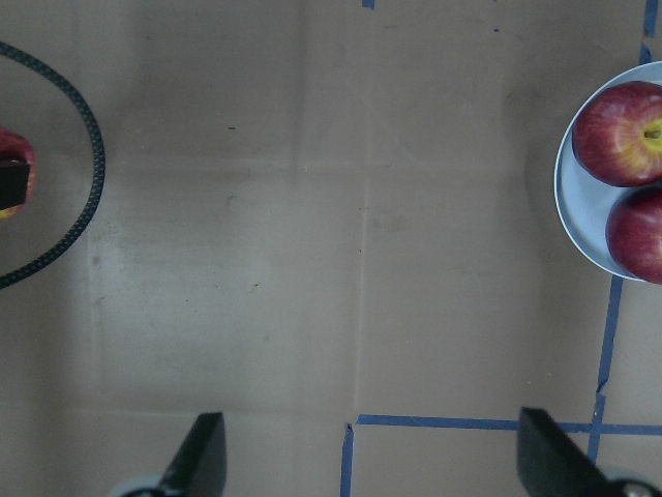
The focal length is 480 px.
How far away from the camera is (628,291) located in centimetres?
43.3

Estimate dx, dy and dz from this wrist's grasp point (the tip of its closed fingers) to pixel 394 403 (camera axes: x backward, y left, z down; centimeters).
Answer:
(-29.5, -4.4, 9.0)

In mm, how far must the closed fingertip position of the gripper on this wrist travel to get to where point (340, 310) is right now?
282

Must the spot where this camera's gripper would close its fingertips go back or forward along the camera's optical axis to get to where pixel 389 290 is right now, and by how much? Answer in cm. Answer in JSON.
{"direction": "forward", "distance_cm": 27.8}

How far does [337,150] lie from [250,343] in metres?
0.195

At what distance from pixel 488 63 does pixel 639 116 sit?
125 millimetres

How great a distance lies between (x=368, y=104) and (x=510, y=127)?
0.124 meters

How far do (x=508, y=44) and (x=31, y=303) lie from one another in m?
0.486

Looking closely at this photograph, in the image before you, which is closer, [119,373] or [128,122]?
[128,122]

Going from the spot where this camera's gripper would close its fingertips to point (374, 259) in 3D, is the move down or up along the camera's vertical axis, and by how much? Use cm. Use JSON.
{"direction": "up", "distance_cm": 4.7}

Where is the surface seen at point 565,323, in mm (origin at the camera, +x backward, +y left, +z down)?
(-439, -210, 72)

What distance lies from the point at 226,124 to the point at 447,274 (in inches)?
9.36

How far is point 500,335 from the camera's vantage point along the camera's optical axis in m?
0.442

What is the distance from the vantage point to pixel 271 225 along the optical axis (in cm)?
43.0

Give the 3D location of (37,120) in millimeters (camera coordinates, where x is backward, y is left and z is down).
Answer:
(-418, 263, -110)

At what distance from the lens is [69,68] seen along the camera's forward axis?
0.411 m

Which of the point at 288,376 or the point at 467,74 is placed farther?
the point at 288,376

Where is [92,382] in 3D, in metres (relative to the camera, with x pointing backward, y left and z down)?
(-0.456, 0.234, 0.131)

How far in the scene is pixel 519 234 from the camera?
1.402 ft

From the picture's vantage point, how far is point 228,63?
40.9cm

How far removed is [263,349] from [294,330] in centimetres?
3.5

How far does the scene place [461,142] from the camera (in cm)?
41.6

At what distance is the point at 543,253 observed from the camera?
430 mm

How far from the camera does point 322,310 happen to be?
1.448 feet
